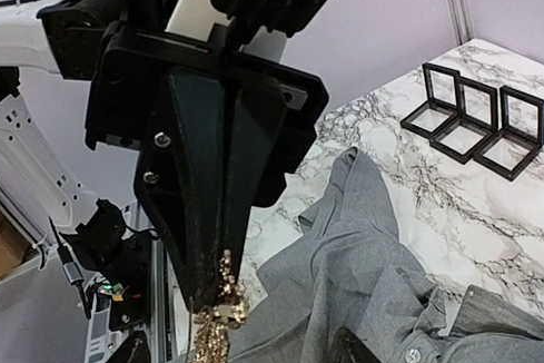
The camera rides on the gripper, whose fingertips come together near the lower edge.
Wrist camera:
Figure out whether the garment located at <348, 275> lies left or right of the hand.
right
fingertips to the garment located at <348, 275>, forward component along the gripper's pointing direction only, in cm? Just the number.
20.9
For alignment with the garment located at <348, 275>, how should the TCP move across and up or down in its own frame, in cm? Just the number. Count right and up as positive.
[11.4, -17.5]
